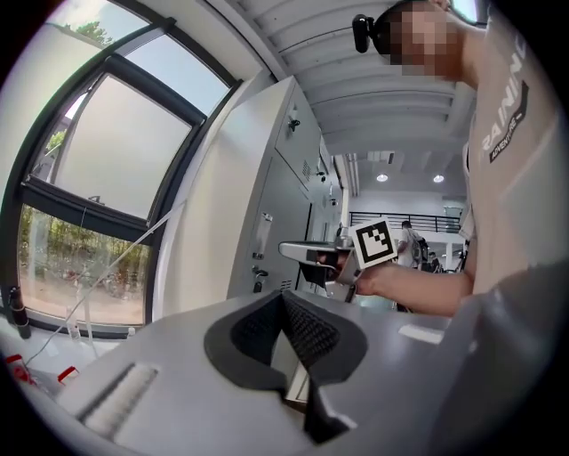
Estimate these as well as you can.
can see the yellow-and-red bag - No.
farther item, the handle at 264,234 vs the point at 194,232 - The point at 194,232.
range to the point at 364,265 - 0.171 m.
